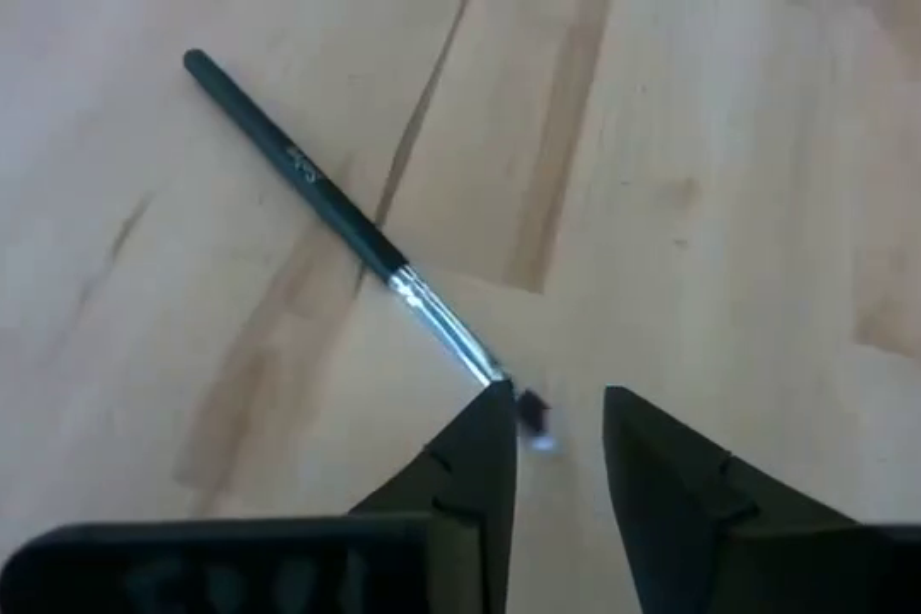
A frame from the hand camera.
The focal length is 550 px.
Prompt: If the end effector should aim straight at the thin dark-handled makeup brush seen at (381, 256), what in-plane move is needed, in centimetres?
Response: 4.3cm to the left, 2.2cm up

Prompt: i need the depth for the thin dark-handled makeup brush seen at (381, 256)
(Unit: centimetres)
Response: About 13.5cm

